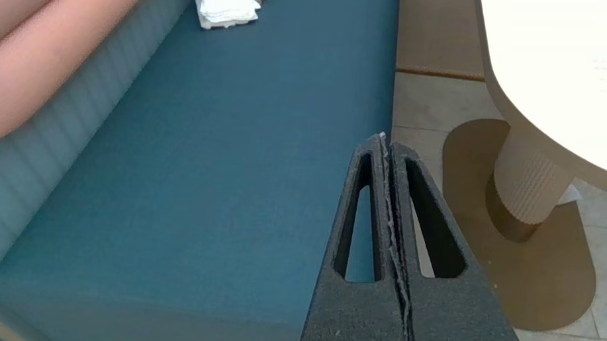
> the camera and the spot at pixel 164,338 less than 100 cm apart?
yep
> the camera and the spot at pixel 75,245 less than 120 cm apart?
yep
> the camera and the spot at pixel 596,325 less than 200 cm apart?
yep
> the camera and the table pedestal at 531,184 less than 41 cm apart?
nope
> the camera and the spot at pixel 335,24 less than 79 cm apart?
nope
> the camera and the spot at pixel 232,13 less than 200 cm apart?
yep
